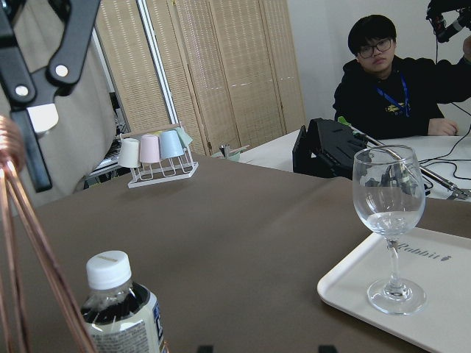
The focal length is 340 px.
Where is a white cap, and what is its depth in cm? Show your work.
Position in the image: (108, 268)
Edge pixels: (104, 251), (112, 287)
Size in the image = sqrt((112 - 104)**2 + (287 - 251)**2) = 37 px
Actual size ~ 2.8 cm
Distance from the camera = focal length * actual size / size in the image = 340 * 2.8 / 37 = 25.7 cm
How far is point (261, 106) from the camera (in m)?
2.39
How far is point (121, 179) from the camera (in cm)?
130.9
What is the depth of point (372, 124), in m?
1.48
